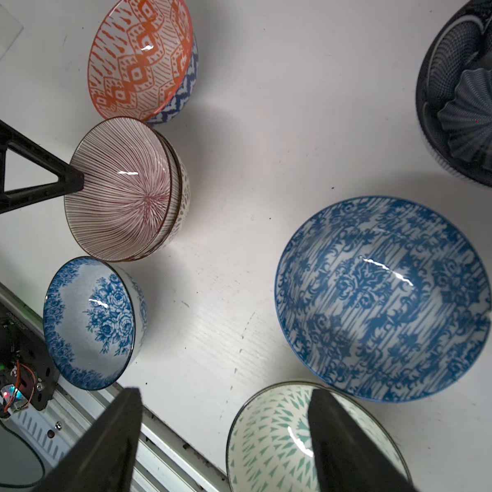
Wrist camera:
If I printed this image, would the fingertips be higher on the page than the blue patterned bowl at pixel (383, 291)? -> no
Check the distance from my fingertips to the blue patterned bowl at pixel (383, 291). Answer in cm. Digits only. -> 16.8
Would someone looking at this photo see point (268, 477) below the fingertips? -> yes
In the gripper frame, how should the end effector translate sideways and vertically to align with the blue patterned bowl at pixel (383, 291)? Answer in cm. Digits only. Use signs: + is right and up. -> (12.2, -3.3)
